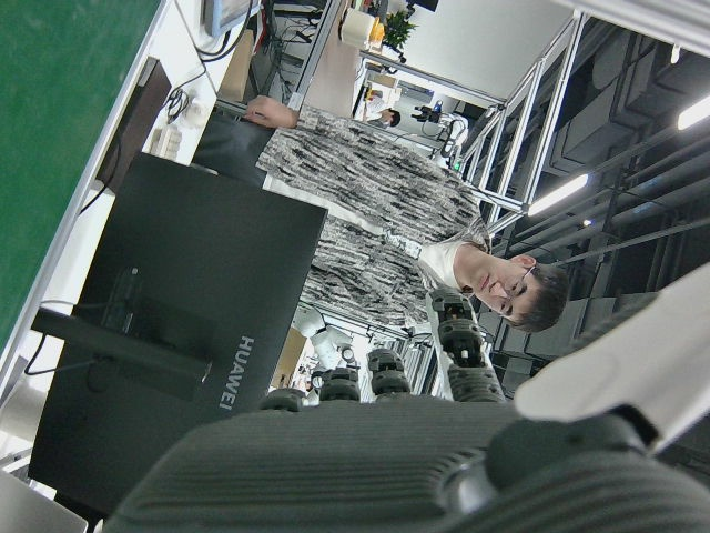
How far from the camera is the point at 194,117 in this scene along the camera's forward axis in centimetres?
114.5

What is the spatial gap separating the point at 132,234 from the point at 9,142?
0.57 meters

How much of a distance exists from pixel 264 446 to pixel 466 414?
0.05 meters

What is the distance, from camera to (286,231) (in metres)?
0.76

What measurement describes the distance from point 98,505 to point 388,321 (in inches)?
34.04

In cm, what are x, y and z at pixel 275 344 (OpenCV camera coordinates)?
(-11.6, 10.7, 74.2)

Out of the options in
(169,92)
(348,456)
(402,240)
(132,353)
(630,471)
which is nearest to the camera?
(630,471)

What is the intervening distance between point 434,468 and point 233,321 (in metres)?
0.67

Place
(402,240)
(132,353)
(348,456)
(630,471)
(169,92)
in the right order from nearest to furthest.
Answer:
(630,471), (348,456), (132,353), (169,92), (402,240)

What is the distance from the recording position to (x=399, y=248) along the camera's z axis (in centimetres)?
141.0

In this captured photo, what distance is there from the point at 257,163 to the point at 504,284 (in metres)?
0.72

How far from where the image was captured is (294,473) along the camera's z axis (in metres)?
0.10

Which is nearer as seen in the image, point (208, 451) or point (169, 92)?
point (208, 451)

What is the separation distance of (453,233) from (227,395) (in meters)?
0.86

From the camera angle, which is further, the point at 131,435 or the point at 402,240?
the point at 402,240

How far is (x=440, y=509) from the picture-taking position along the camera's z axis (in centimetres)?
9.6

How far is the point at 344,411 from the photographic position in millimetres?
122

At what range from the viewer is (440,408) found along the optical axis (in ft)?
0.40

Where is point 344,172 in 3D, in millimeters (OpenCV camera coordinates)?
(-33, -267, 1408)

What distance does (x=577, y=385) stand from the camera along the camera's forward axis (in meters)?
0.10

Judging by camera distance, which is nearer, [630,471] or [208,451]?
[630,471]

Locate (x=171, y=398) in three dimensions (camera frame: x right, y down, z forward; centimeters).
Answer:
(-26.9, 18.6, 74.8)

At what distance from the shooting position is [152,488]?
0.338 feet
